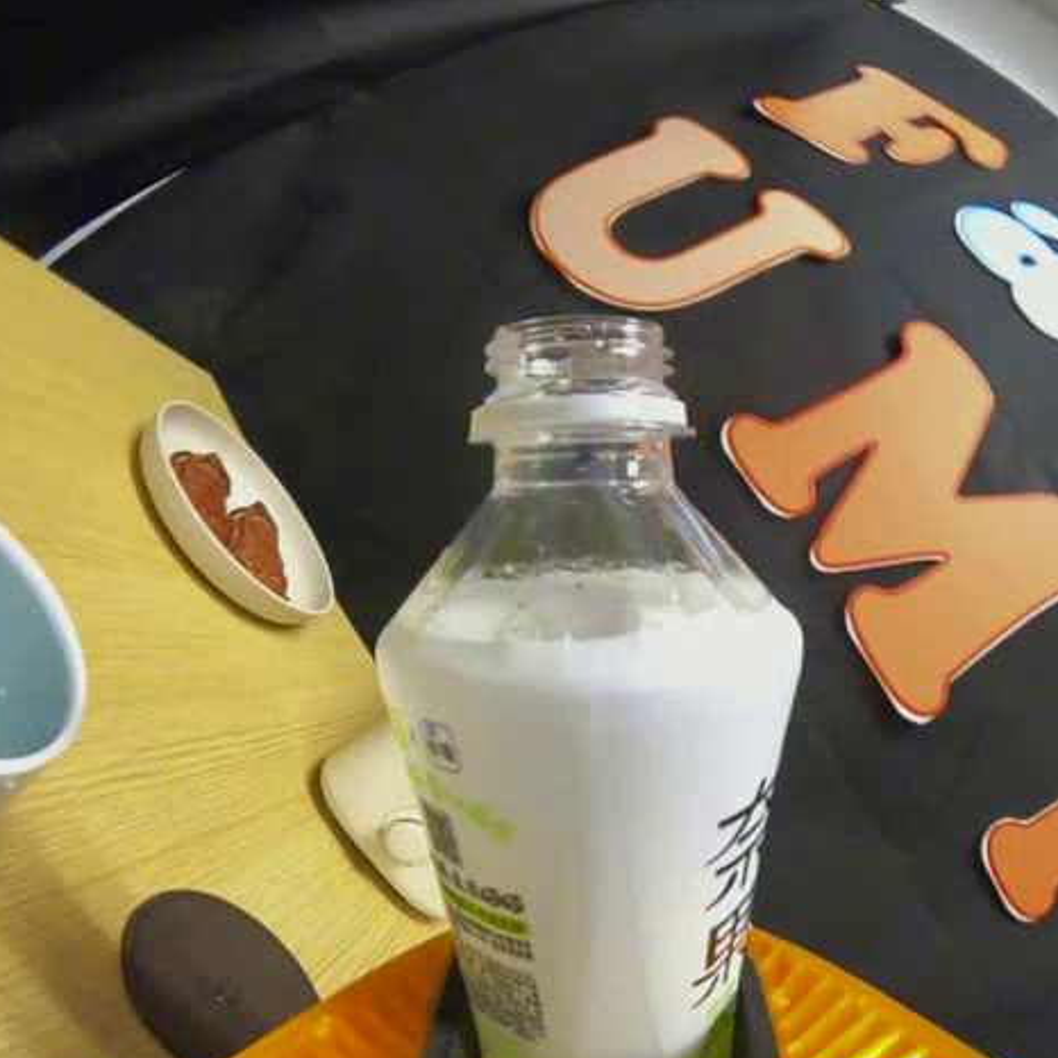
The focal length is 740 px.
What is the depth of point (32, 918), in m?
0.175
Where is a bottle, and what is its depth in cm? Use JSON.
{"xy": [591, 777], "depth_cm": 8.2}
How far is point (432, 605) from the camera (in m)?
0.089
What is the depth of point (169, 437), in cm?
49.0
